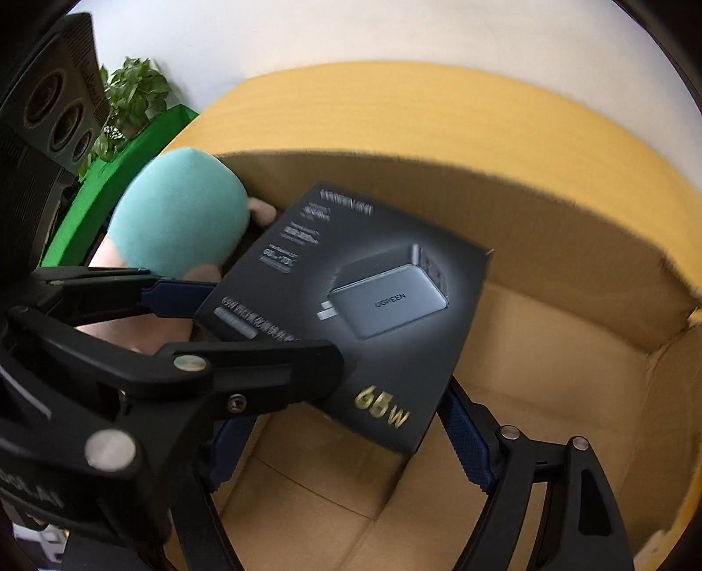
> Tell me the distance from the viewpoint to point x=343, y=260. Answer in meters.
0.126 m
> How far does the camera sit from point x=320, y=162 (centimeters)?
13.2 cm
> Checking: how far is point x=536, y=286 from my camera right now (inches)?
5.0 in
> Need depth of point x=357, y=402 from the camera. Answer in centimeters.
9.9 cm
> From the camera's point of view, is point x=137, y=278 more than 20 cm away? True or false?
false
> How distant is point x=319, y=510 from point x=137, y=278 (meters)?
0.164 m
